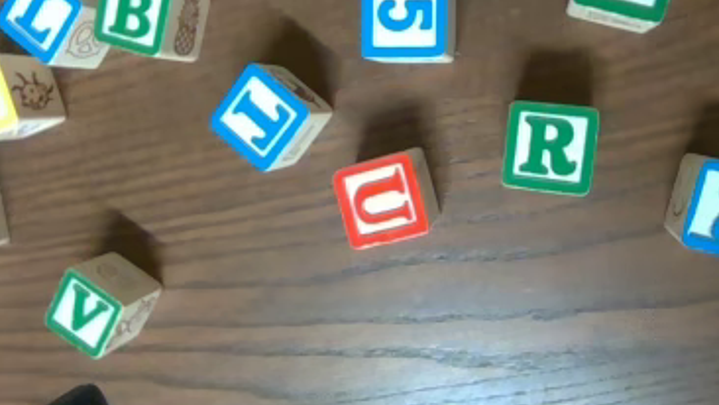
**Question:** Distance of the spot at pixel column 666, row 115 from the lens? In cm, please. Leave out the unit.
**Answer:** 22.9

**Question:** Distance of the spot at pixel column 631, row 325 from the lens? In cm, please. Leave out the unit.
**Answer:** 24.4

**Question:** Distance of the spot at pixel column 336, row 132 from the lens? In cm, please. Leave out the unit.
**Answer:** 26.4

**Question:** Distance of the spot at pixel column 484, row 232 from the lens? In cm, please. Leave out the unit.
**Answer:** 25.4

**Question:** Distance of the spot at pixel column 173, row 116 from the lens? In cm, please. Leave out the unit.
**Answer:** 28.2

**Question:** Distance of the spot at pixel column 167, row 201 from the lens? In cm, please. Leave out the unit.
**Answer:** 29.0

